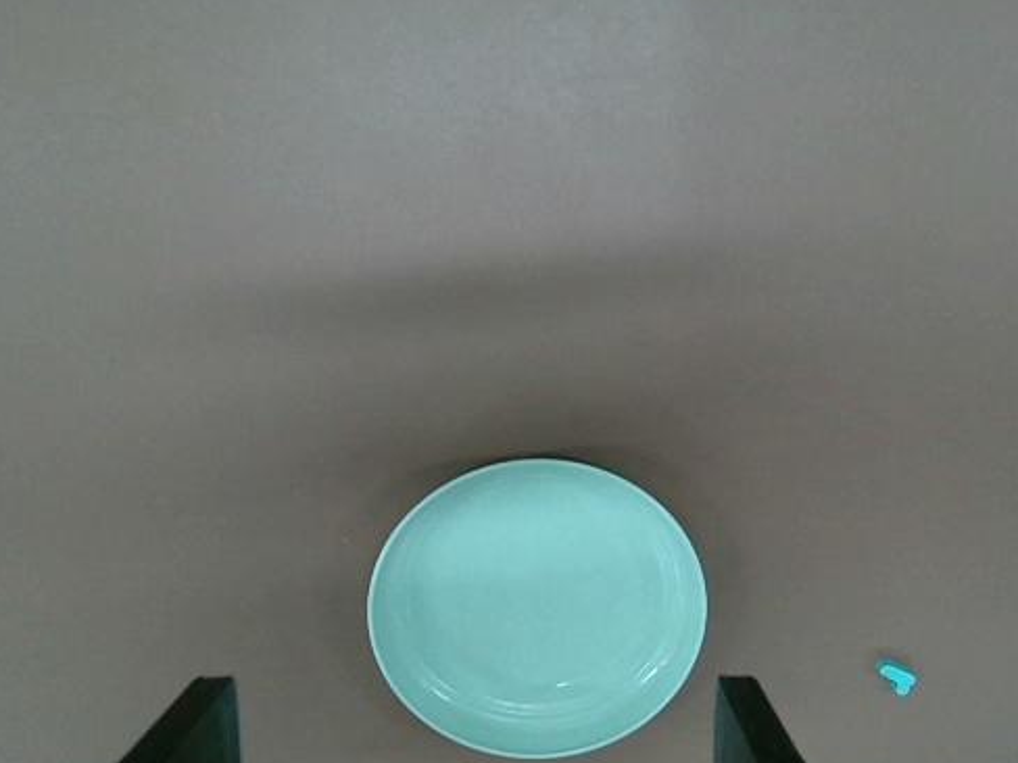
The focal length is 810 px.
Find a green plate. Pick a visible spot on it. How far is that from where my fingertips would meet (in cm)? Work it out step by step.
Where the fingertips would meet: pixel (479, 694), depth ≈ 16.4 cm
Green plate: pixel (535, 607), depth ≈ 49.2 cm
Forward = object depth − fingertip depth = 49.2 − 16.4 = 32.8 cm
Right of the fingertips ≈ 1.3 cm
Down from the fingertips ≈ 7.1 cm
Distance = √(forward² + right² + down²) = √(32.8² + 1.3² + 7.1²) = 33.6 cm
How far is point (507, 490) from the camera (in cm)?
47.0
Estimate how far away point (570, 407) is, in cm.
46.2
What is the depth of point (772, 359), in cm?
45.7
